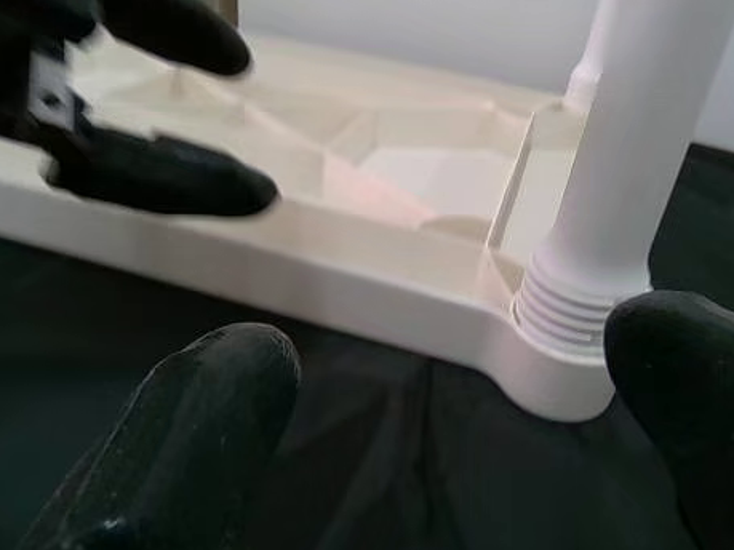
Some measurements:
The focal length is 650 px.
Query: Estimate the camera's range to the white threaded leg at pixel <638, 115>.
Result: 18.1 centimetres
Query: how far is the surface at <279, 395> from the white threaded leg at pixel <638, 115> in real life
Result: 14.2 centimetres
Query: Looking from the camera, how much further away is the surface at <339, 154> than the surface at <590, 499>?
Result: 17.9 centimetres
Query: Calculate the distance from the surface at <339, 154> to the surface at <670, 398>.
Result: 30.3 centimetres
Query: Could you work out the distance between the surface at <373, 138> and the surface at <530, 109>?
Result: 11.8 centimetres
